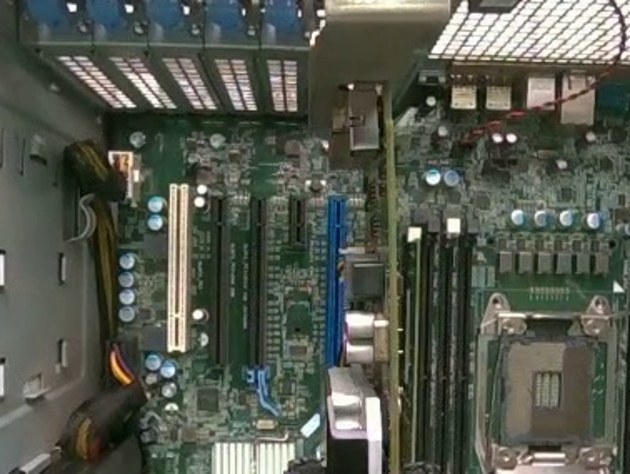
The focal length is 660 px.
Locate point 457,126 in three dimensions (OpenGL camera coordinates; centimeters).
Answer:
(7.6, 5.8, -35.4)

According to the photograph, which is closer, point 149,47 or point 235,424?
point 149,47

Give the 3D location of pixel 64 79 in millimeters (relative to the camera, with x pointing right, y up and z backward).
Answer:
(-106, 66, -283)

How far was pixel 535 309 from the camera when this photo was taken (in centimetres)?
35.0

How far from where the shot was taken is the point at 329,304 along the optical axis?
0.345m

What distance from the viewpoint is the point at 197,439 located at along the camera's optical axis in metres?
0.342

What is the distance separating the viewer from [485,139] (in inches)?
13.90

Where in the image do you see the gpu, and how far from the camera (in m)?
(357,446), 0.130 m

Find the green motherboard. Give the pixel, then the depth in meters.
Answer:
(272, 216), 0.350 meters

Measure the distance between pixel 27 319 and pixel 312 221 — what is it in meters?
0.152

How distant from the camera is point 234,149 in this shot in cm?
35.2

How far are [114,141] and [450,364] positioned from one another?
21.4 cm

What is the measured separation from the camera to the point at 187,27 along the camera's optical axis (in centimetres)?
24.3

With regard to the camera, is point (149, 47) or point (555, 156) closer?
point (149, 47)

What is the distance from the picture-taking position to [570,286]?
1.153 feet

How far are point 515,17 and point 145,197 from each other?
199mm

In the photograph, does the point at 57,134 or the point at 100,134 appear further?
the point at 100,134

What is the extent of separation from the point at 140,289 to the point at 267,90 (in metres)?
0.124

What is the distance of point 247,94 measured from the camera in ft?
1.021
